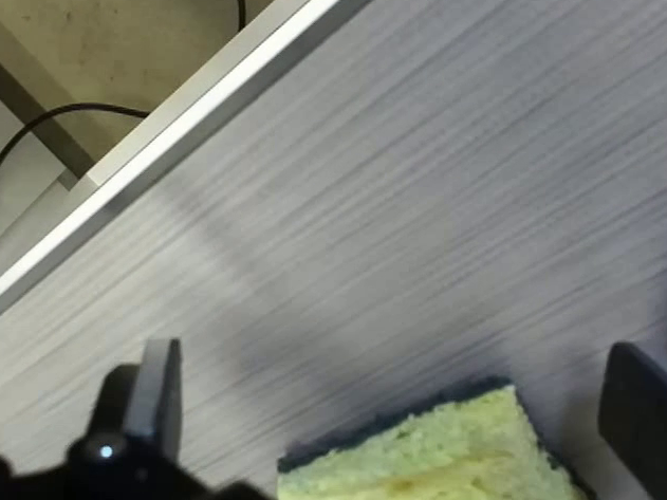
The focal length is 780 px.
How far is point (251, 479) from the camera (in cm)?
20.6
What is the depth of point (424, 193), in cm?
15.5
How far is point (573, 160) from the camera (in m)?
0.15
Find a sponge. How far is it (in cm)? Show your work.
Location: (445, 474)
Opposite edges: (278, 485), (550, 457)
Size in the image = √((550 − 278)² + (485 − 457)²) = 273 px
True size ≈ 6.1 cm
Depth = focal length × true size ÷ size in the image = 780 × 6.1 ÷ 273 = 17.4 cm
